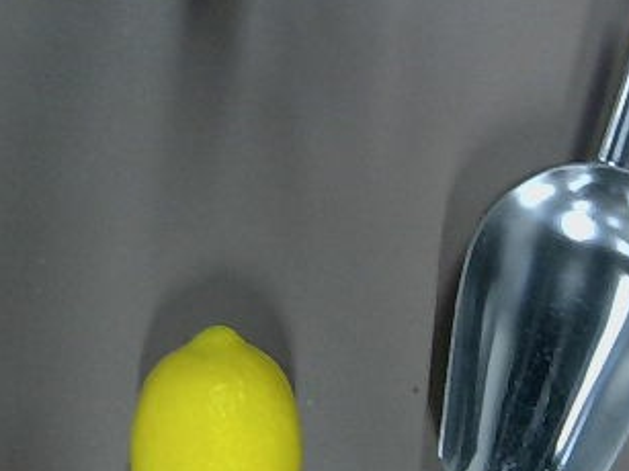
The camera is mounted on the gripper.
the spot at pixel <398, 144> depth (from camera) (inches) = 16
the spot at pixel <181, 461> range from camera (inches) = 13
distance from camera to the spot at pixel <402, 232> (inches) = 16
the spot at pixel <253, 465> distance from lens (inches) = 13
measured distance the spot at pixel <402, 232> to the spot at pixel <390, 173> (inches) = 1
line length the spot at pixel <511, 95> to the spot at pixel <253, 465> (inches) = 8
